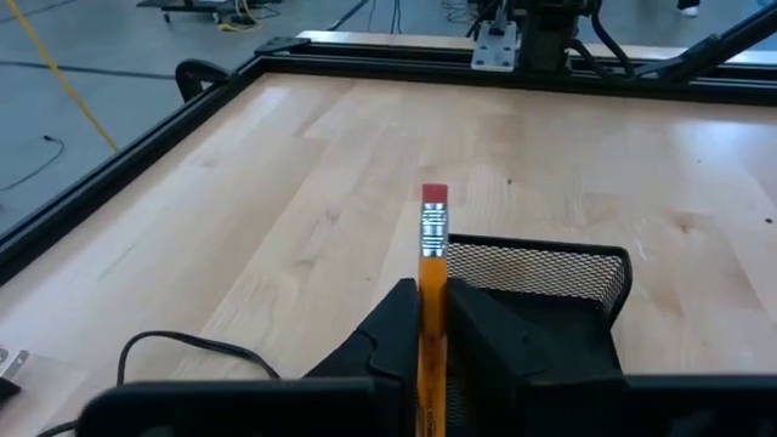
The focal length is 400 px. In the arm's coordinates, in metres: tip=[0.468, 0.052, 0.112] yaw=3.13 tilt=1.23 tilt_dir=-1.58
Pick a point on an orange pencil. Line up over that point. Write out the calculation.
Orange pencil: at (434, 273)
Where the gripper would land: (427, 291)
Offset right in the picture ≈ 0.001 m
Offset up in the picture ≈ -0.002 m
Picture right, in the arm's axes = (cos(yaw), sin(yaw)) = (cos(3.13), sin(3.13)) = (-1.000, 0.012)
Picture up, in the arm's axes = (-sin(yaw), cos(yaw)) = (-0.012, -1.000)
Move = offset right * picture right + offset up * picture up = 0.001 * (-1.000, 0.012) + (-0.002) * (-0.012, -1.000) = (-0.001, 0.002) m
Goal = tip + move = (0.468, 0.052) + (-0.001, 0.002) = (0.467, 0.054) m
Length of the move = sqrt((-0.001)^2 + 0.002^2) = 0.002 m
Lined up before the move (within 0.02 m)? 0.002 < 0.02, so yes
